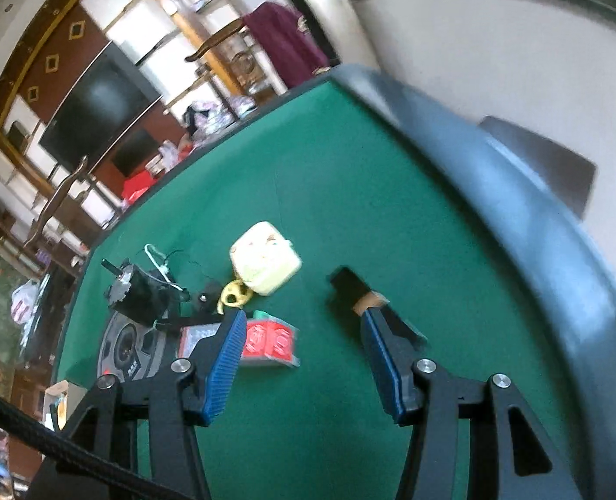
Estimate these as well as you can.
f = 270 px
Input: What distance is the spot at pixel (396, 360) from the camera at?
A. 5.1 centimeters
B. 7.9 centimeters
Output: B.
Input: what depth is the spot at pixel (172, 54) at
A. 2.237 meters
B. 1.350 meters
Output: B.
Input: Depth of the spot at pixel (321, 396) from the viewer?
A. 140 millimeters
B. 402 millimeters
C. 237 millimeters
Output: A.
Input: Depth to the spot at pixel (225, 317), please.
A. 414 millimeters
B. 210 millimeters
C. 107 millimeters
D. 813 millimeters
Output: C.
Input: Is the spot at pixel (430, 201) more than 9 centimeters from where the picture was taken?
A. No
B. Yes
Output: B.
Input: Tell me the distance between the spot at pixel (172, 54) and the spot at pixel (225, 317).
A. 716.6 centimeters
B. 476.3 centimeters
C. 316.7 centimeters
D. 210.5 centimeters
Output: D.
